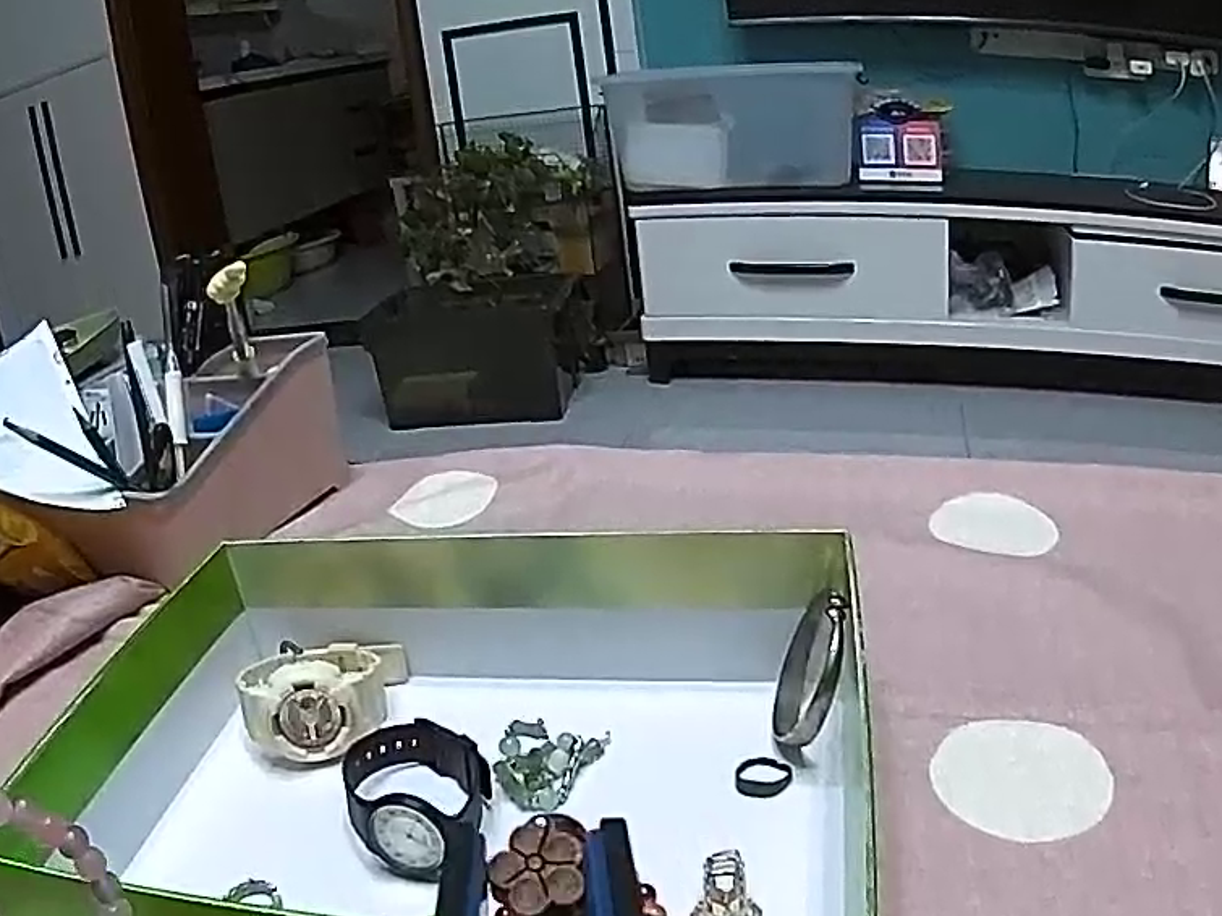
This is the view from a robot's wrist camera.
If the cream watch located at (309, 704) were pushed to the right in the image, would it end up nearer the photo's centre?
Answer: yes
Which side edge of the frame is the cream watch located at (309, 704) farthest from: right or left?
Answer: right
